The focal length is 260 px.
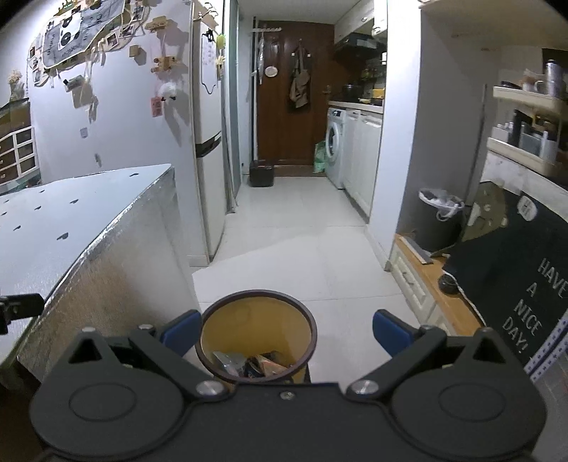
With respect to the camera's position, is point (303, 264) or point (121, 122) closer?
point (121, 122)

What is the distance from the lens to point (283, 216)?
213.5cm

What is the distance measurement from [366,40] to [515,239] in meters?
2.413

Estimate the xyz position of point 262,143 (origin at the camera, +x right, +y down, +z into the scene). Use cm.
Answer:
(-34.1, -129.2, 311.5)

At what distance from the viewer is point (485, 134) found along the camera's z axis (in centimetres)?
97.0

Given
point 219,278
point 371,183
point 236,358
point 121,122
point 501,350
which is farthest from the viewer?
point 371,183

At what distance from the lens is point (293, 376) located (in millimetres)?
470

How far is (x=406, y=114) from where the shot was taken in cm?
114.9

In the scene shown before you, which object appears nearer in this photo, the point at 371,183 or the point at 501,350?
the point at 501,350

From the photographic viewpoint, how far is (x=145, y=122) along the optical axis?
3.506ft

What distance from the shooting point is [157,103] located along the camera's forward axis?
101.0 cm

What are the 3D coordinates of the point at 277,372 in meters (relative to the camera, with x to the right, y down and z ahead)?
(-0.029, 0.285, 0.556)

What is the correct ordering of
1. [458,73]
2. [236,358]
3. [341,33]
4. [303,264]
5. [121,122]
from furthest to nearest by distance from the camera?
1. [341,33]
2. [303,264]
3. [121,122]
4. [458,73]
5. [236,358]

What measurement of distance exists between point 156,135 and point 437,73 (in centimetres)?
141.9

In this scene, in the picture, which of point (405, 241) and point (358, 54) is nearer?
point (405, 241)

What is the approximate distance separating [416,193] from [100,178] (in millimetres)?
1397

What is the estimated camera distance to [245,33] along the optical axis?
215.9 cm

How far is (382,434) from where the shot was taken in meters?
0.040

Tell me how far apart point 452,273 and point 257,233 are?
51.78 inches

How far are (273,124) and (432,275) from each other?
2659 mm

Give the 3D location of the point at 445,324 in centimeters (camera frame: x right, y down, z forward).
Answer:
(64.7, 32.2, 93.0)

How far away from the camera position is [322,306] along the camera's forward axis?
1294 mm

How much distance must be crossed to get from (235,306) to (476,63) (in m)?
1.543
